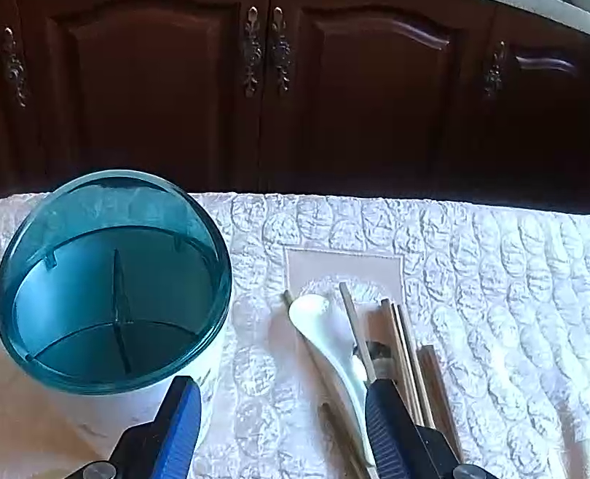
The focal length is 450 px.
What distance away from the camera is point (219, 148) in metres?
0.773

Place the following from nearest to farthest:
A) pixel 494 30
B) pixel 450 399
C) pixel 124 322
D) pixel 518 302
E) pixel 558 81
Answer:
pixel 124 322 < pixel 450 399 < pixel 518 302 < pixel 494 30 < pixel 558 81

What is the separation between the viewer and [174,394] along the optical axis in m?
0.105

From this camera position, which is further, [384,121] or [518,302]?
[384,121]

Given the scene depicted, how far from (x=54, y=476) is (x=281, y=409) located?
0.515 feet

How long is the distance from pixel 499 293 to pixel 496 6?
1.876 feet

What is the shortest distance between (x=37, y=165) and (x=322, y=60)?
0.534 metres

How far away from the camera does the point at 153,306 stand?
24.2cm

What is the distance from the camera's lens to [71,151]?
71.7cm

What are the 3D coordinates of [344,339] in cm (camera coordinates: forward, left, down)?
(32.9, -3.8, 7.5)

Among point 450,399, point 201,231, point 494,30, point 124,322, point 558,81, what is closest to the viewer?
point 124,322

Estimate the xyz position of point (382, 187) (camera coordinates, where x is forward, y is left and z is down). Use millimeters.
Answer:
(876, -173, -105)

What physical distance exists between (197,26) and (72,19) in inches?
7.85

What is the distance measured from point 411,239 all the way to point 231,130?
467 mm

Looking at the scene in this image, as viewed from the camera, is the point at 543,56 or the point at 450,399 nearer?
the point at 450,399

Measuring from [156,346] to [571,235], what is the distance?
42.3 centimetres

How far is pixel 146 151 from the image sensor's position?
2.463 feet

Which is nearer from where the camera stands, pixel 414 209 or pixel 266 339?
pixel 266 339

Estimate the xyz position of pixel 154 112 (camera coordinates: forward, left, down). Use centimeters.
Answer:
(70.9, 23.3, -21.7)

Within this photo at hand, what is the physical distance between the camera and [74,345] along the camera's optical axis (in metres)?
0.196

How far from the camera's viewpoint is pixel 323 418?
0.282 m

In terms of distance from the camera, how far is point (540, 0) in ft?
2.111

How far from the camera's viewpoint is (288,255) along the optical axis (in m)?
0.369
